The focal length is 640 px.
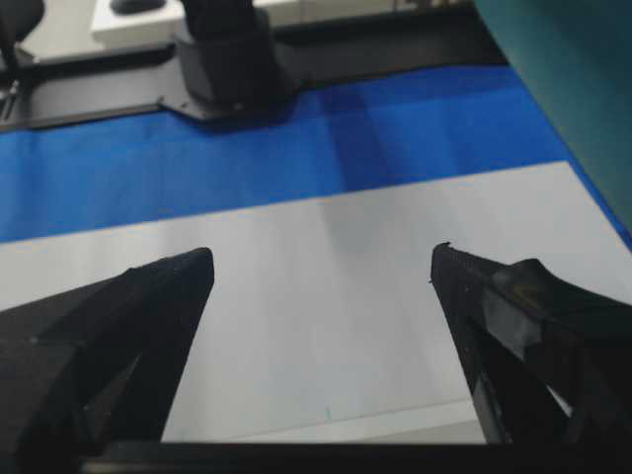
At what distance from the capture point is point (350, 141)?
29.52 inches

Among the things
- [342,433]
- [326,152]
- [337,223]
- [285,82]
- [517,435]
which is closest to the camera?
[517,435]

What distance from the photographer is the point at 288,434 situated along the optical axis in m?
0.400

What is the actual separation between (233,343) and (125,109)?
48.2 centimetres

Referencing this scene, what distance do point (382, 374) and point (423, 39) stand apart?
2.043 ft

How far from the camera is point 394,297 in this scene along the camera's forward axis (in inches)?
18.62

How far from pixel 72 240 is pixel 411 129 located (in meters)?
0.407

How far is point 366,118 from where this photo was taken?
78.0 centimetres

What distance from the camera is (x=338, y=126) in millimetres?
772

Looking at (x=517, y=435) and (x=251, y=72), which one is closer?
(x=517, y=435)

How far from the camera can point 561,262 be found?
0.485 m

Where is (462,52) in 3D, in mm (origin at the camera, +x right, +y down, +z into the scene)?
(205, -264, 877)

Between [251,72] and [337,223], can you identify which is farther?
[251,72]

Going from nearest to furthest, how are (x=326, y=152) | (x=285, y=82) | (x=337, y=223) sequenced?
(x=337, y=223) < (x=326, y=152) < (x=285, y=82)

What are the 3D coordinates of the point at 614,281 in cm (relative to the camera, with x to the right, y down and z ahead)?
(22.0, 2.6, 46.8)

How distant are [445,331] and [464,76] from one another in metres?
0.487

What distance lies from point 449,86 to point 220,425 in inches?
22.36

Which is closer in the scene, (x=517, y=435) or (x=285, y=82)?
(x=517, y=435)

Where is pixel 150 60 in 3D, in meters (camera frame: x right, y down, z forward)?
(-0.234, -0.268, 0.927)

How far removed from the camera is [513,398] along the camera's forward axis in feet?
0.398

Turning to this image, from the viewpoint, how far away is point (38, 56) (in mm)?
940

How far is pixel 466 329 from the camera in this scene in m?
0.134

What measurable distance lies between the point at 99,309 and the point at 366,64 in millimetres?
818
